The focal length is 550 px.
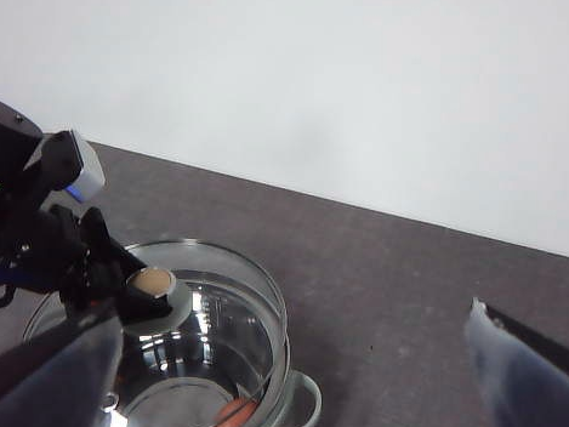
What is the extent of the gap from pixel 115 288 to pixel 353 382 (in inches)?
13.57

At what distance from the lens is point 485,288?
78.4 cm

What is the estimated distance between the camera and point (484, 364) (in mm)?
117

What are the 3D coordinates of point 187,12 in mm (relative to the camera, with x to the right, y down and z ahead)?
(-154, -319, 869)

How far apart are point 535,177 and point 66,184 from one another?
2.177ft

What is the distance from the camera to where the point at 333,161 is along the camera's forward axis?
91.9 centimetres

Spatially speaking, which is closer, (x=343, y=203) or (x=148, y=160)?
(x=343, y=203)

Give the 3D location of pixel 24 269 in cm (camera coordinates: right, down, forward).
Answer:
(-18.5, 4.0, 39.6)

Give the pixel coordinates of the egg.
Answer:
[235, 416]

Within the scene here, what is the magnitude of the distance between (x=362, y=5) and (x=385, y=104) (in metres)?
0.149

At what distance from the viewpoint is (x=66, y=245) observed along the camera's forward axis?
1.355ft

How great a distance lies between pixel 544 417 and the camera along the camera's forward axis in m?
0.096

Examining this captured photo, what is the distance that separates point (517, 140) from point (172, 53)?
56.4 centimetres

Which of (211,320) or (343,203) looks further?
(343,203)

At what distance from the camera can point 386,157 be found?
0.875 m

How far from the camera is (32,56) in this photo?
40.93 inches

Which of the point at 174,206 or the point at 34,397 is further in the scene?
the point at 174,206

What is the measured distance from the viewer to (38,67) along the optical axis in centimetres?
104.9
